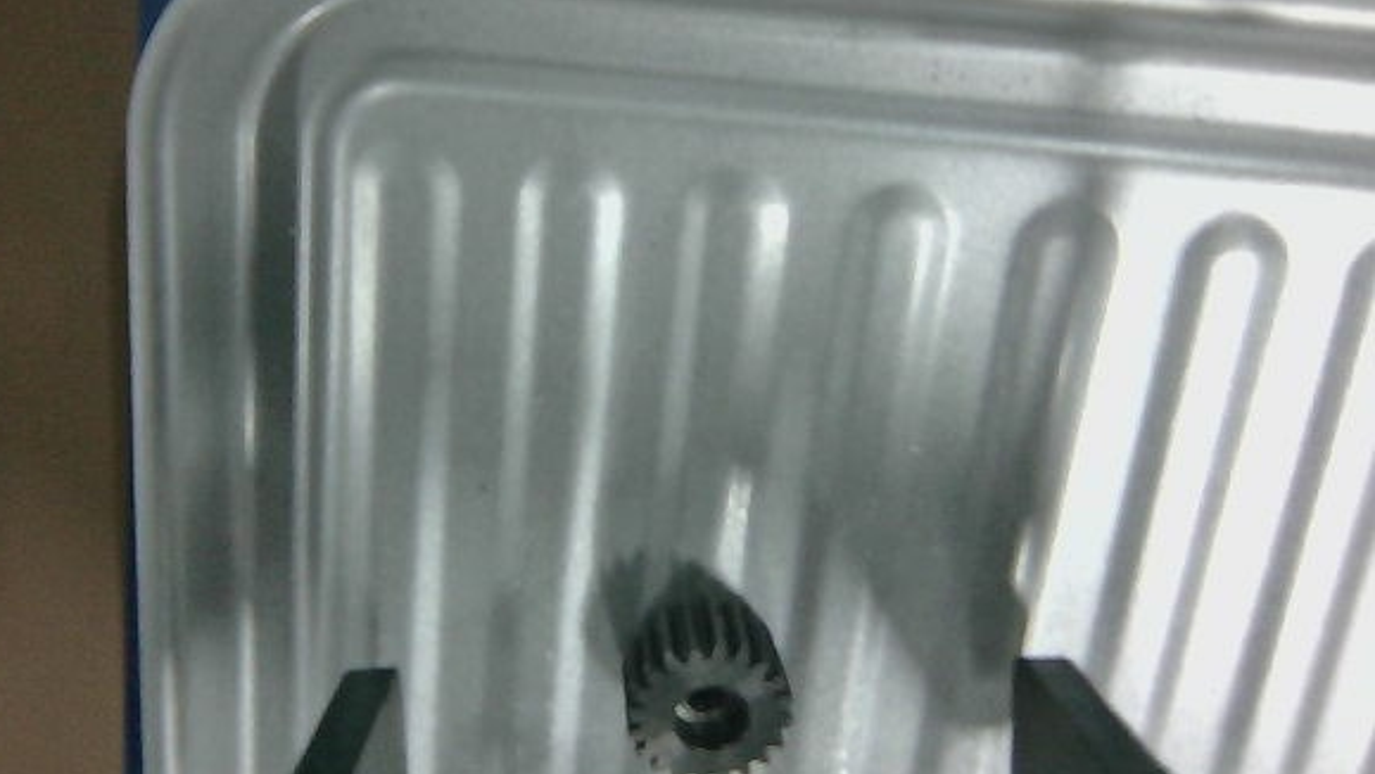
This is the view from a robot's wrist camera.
Q: is the gear at (706, 684) over 0.39 inches wide
A: Yes.
